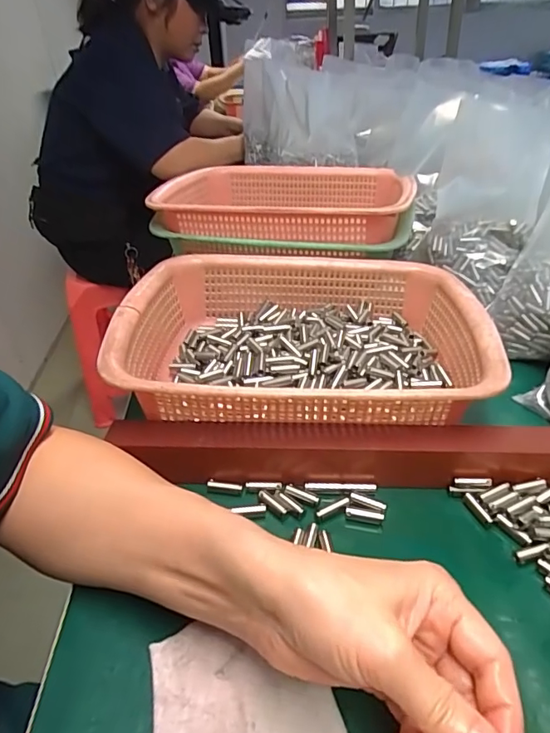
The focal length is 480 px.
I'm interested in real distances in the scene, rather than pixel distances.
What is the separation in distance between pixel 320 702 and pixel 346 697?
0.013m

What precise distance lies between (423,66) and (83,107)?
68.4cm

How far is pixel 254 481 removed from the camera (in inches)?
13.64

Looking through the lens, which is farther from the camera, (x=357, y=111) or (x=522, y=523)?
(x=357, y=111)

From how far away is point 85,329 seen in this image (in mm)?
1308

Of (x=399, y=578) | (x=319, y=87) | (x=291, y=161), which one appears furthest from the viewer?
(x=319, y=87)

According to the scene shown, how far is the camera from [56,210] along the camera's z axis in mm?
1147

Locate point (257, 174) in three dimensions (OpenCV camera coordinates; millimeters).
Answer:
(-24, -267, 658)

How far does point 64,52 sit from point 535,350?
2076 mm

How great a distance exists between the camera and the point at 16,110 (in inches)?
58.05

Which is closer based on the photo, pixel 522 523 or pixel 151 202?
pixel 522 523

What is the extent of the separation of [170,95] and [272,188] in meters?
0.645

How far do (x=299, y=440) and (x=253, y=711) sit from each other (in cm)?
15.1

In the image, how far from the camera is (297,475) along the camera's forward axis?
1.139 ft

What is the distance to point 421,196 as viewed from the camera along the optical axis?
2.105ft

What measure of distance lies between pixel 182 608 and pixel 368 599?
0.101 metres

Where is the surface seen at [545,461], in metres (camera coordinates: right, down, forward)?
(0.192, 0.067, 0.337)

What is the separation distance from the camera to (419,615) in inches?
8.22

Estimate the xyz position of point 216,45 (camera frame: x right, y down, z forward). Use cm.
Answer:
(-27.3, -151.1, 220.7)

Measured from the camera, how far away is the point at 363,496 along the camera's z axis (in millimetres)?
332

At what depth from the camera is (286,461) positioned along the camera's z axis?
1.165 feet

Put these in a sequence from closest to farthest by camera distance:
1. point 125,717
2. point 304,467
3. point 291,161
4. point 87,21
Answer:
point 125,717 < point 304,467 < point 291,161 < point 87,21

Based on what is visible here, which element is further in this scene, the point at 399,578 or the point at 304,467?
the point at 304,467
